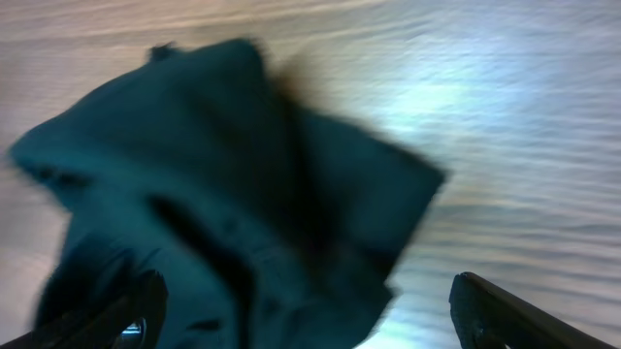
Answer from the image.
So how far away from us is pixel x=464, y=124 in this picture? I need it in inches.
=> Approximately 6.1 inches
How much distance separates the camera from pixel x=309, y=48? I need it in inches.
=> Approximately 7.3 inches
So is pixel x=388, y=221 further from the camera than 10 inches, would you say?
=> No
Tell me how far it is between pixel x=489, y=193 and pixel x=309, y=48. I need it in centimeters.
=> Approximately 12.5 centimeters
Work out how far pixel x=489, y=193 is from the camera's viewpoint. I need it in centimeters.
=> Approximately 15.2 centimeters
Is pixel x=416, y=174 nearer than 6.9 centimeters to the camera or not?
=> No
